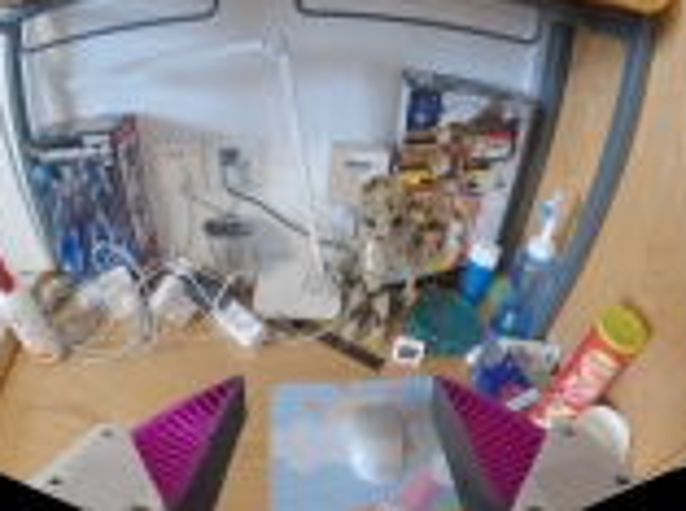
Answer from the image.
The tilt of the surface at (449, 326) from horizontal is 4°.
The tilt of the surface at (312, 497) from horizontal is 0°.
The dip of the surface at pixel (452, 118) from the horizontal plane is 89°.
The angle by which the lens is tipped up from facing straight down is 52°.
